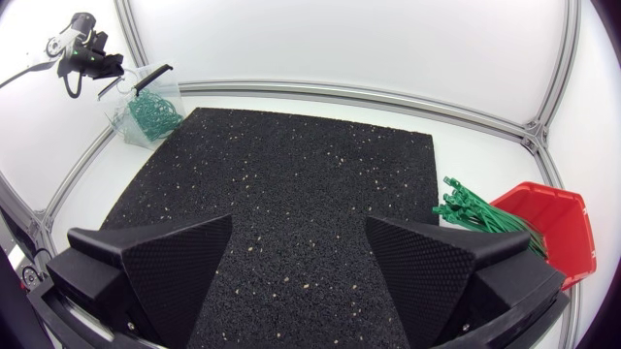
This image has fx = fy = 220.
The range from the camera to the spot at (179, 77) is six hundred seventy-eight millimetres.
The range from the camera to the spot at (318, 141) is four hundred sixteen millimetres.
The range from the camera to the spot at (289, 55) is five hundred seventeen millimetres.
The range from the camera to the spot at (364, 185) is three hundred thirty-five millimetres.
